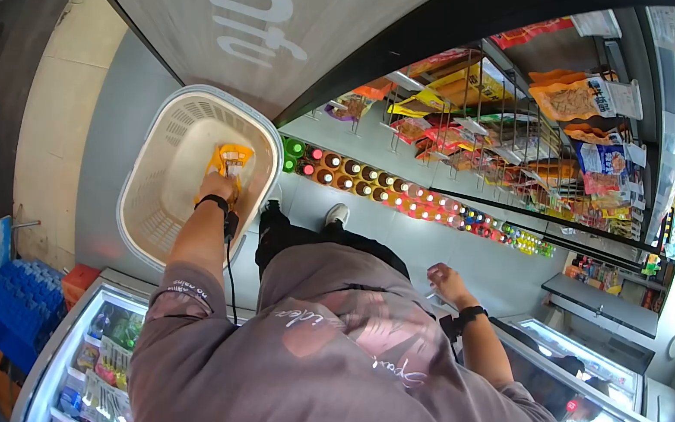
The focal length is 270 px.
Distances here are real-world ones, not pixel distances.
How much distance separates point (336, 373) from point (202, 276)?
199 mm

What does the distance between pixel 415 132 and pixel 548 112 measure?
2.625 ft

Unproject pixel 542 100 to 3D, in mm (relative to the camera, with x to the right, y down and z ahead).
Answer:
(509, -264, 465)

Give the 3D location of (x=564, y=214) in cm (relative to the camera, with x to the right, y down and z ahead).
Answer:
(163.4, 6.1, 138.9)

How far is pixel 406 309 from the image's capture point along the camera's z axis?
359mm

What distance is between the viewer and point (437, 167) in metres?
1.46

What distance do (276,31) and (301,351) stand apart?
11.65 inches

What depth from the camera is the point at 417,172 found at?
1429mm

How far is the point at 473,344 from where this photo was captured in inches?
17.07

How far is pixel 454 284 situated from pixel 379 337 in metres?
0.35

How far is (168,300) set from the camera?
9.15 inches

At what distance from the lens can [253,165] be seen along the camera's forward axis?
0.75 m

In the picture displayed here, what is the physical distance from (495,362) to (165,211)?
3.107 feet

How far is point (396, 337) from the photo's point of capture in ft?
0.97

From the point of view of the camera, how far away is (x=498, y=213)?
1.88 metres

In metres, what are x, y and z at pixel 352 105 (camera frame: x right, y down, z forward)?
(0.066, -0.446, 1.068)

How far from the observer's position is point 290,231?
871 mm
